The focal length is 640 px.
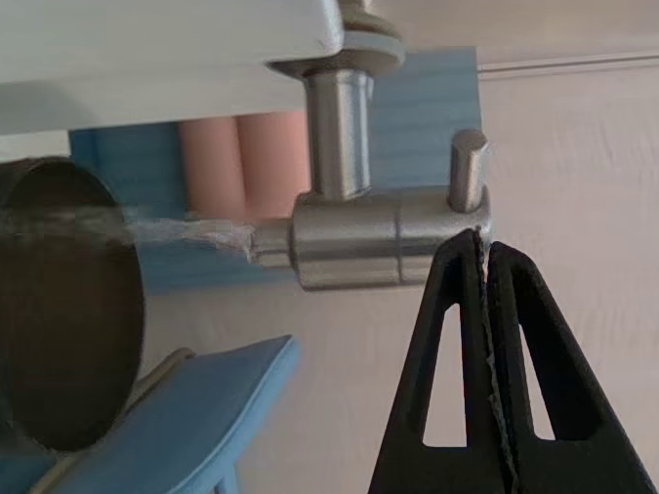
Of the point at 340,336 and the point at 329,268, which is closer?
the point at 329,268

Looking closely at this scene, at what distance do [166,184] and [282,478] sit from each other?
0.654 meters

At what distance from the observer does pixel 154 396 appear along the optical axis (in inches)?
39.46

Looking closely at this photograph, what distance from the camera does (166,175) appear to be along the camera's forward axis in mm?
1328

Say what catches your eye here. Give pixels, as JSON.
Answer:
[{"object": "small lever pin", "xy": [467, 170]}]

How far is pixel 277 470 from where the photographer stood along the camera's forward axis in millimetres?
1361

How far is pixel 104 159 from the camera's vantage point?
1338 millimetres

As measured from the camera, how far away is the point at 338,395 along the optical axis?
132.8 centimetres

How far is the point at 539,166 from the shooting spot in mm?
1146

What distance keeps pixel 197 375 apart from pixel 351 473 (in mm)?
487

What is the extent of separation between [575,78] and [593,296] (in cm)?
40.3

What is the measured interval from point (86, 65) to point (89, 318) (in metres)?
0.088

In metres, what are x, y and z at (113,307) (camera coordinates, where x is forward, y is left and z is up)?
(0.216, 0.068, -0.020)

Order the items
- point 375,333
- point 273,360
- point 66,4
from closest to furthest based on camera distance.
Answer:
point 66,4, point 273,360, point 375,333

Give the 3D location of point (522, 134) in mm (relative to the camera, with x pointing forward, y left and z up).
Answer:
(1145, -354, 207)

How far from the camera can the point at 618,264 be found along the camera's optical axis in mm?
1141

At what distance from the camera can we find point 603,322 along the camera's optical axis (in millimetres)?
1158

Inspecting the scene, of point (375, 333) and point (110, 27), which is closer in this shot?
point (110, 27)
